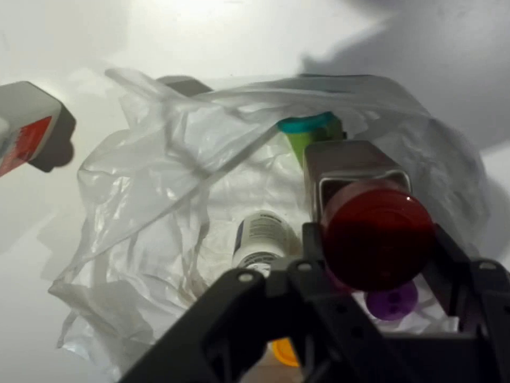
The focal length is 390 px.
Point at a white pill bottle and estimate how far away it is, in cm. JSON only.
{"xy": [263, 233], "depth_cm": 31.7}
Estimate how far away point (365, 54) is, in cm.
30.2
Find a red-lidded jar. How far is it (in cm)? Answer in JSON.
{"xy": [376, 221], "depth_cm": 14.5}
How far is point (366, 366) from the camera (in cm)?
7.5
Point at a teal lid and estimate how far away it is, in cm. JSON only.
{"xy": [313, 123], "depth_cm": 27.3}
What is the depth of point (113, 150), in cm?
25.4
